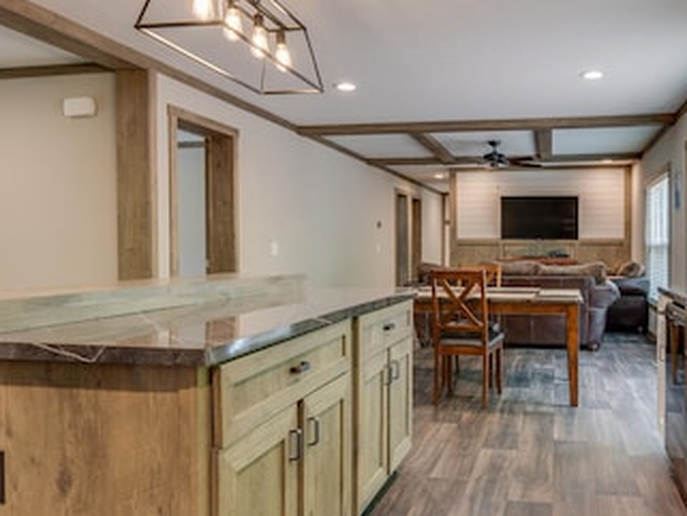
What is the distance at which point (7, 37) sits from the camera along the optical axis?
158 inches

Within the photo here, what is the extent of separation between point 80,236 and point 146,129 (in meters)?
0.91

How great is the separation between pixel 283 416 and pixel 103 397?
47cm

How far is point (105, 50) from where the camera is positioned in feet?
12.9

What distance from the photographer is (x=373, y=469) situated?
7.87 ft

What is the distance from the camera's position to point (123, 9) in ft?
11.2

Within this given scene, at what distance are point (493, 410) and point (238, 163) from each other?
3060 mm

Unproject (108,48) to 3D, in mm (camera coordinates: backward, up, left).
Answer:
(-3922, 1298, 1388)

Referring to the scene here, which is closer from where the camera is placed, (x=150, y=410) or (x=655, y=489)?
(x=150, y=410)

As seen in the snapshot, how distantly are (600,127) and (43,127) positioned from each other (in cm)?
483

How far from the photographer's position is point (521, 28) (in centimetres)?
329

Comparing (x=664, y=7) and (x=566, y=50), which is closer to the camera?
(x=664, y=7)

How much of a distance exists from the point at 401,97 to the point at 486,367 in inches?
97.9

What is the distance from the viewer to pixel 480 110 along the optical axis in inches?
209

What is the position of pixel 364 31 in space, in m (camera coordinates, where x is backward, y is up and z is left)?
(-3.49, 1.36, -0.16)

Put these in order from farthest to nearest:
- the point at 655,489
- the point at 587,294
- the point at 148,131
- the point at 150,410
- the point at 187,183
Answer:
the point at 187,183, the point at 587,294, the point at 148,131, the point at 655,489, the point at 150,410

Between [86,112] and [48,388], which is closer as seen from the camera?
[48,388]

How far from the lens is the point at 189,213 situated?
7948 millimetres

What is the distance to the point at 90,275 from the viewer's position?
4564 mm

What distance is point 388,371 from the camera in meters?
2.53

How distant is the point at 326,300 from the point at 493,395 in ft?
7.51

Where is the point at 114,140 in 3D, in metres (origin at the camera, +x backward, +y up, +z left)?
(-4.42, 0.82, 1.52)

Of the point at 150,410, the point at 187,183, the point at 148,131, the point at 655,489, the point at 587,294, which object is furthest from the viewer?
the point at 187,183
